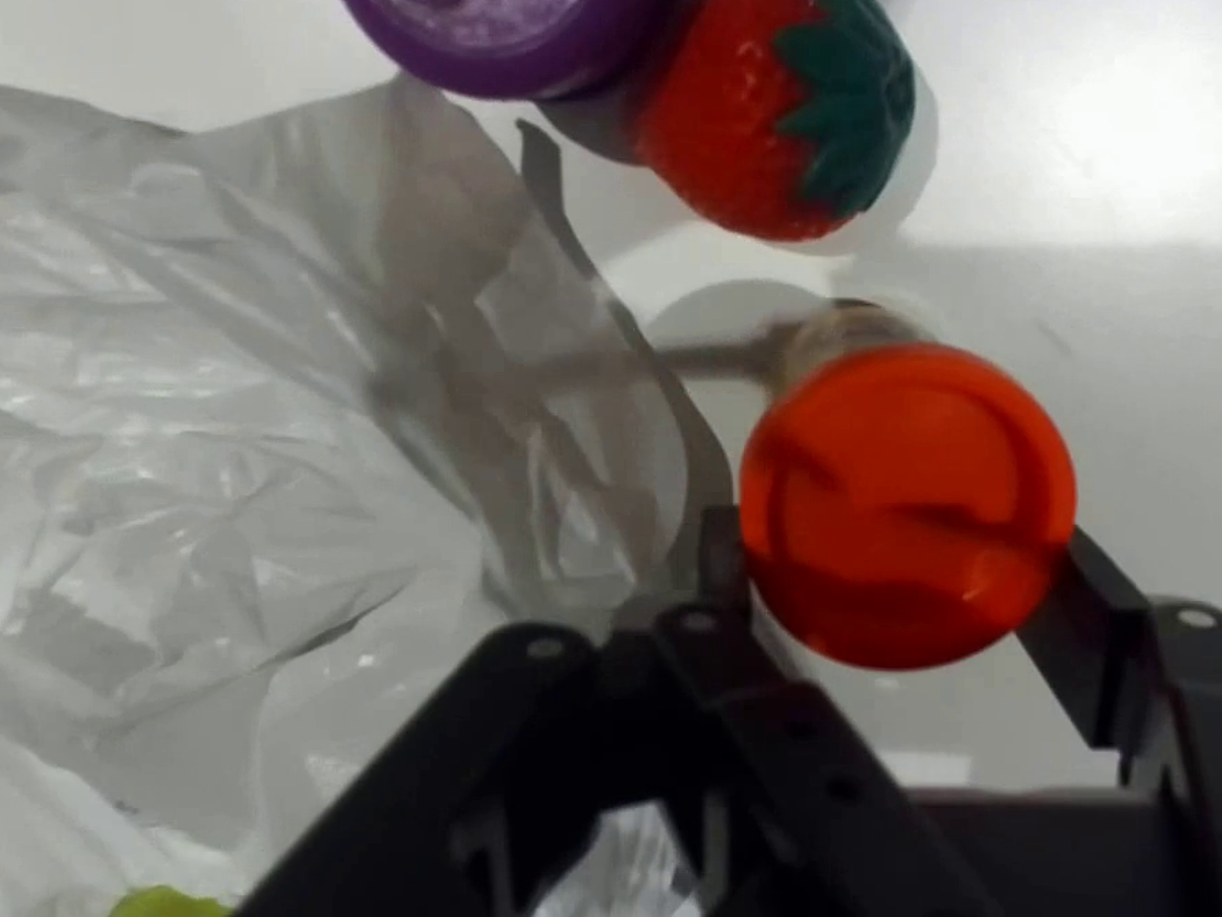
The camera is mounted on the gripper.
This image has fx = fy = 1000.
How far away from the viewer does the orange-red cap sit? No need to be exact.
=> 14 centimetres
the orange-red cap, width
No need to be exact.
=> 5 centimetres
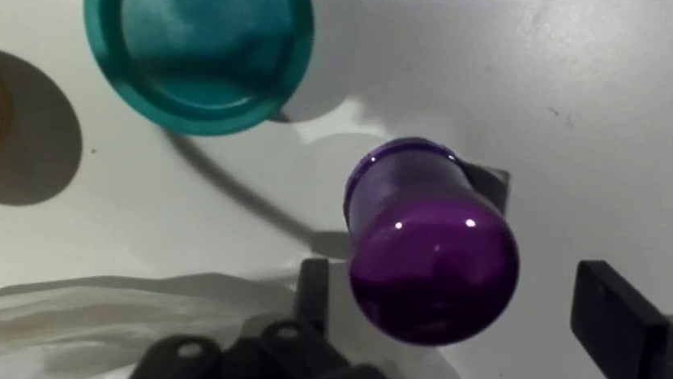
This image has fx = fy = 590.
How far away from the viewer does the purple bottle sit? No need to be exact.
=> 15 centimetres
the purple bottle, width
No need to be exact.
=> 4 centimetres
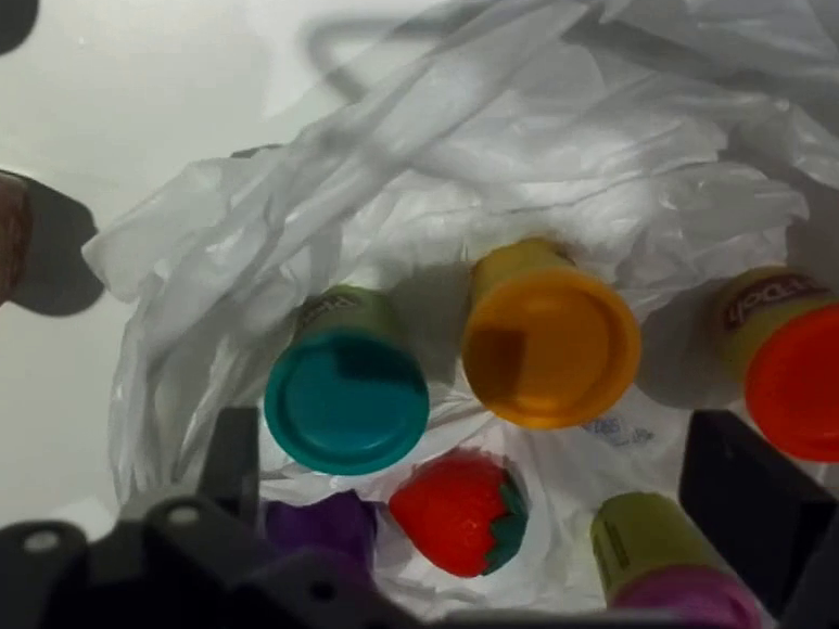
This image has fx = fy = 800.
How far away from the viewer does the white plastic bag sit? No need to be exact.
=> 24 centimetres
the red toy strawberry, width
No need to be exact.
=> 4 centimetres
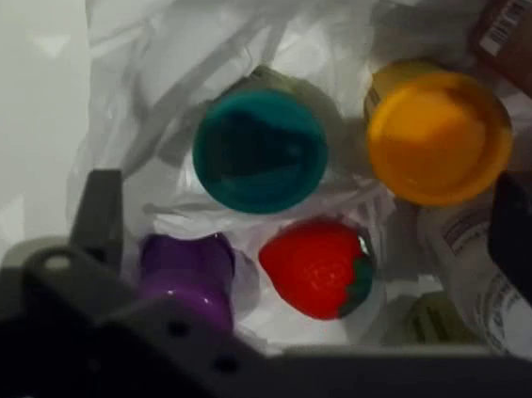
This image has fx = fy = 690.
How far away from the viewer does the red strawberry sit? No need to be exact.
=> 29 centimetres
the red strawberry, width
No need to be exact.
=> 4 centimetres
